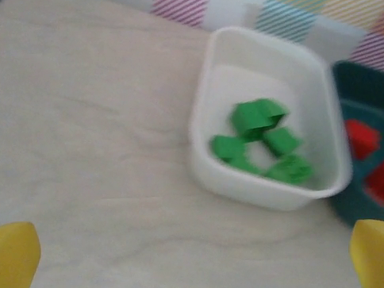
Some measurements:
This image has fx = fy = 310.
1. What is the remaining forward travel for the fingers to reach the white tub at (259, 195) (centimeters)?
17.2 centimeters.
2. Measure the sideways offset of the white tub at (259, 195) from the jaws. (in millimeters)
Right 66 millimeters.
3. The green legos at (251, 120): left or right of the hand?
Right.
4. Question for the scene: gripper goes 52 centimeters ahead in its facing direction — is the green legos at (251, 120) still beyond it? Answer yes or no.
No.
